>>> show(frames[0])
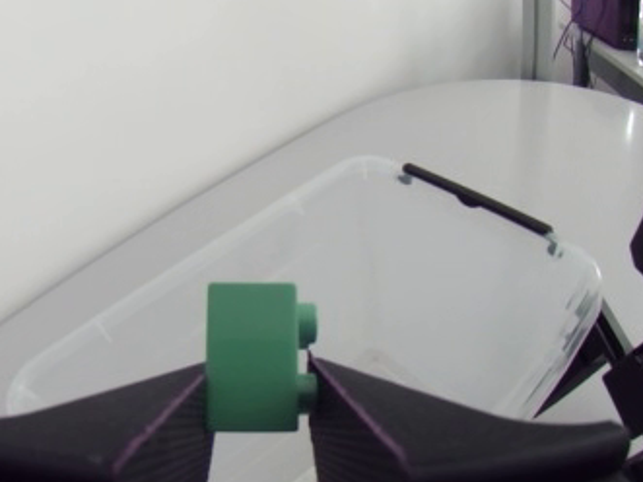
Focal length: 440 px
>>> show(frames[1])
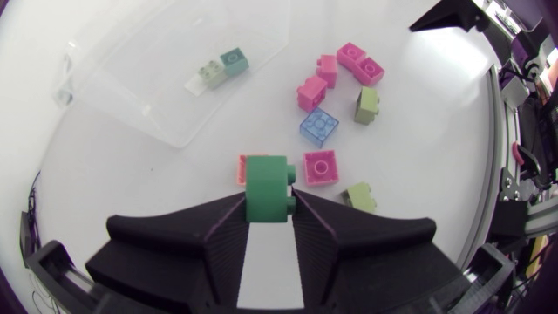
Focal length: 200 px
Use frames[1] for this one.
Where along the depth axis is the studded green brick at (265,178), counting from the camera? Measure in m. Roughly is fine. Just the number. 0.10
